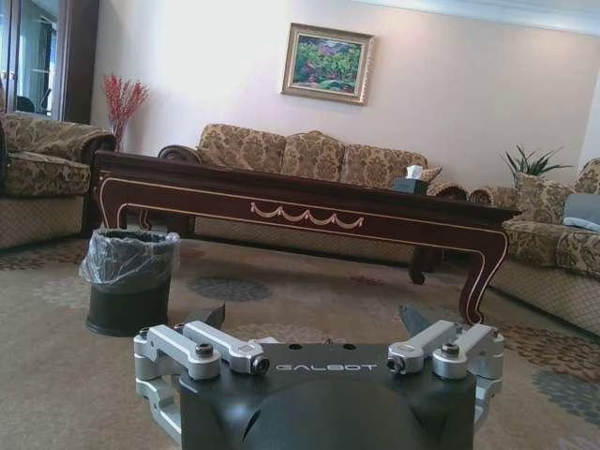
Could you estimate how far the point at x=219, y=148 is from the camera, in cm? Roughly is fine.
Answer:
Depth: 272 cm.
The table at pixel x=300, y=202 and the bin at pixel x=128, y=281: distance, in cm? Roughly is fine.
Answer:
Estimated: 70 cm.
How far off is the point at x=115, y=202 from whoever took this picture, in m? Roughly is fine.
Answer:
That's 1.43 m.
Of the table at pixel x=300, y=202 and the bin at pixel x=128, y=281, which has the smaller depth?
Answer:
The bin sits closer.
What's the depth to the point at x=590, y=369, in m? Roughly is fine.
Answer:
The camera is 1.19 m from the point at x=590, y=369.
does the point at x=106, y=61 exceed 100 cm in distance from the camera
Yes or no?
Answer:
yes
